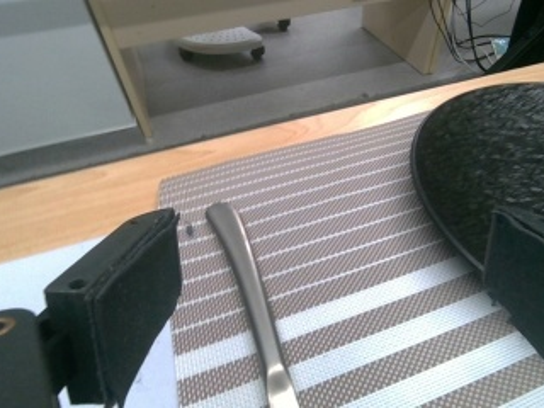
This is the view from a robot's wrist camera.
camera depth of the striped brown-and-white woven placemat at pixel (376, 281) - 186mm.
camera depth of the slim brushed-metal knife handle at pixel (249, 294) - 184mm.
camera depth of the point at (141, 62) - 1736mm.
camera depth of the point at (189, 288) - 193mm.
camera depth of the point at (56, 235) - 249mm.
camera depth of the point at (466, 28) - 1505mm.
